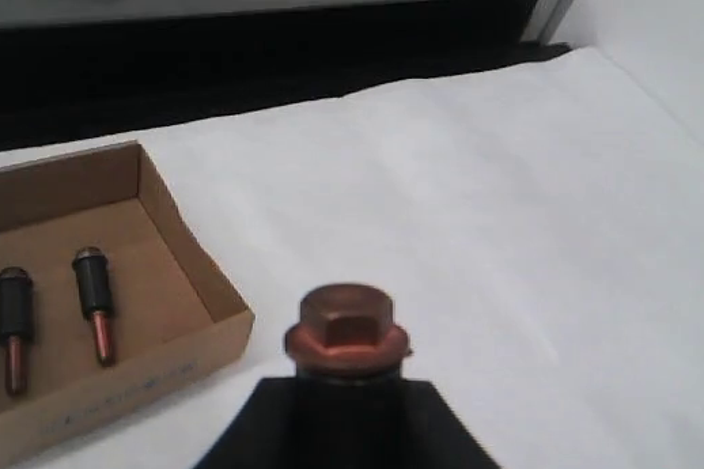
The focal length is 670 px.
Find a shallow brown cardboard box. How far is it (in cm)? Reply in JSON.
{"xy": [182, 321], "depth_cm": 45.3}
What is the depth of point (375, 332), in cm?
10.3
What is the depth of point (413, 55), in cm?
77.2
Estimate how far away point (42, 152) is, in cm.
49.7
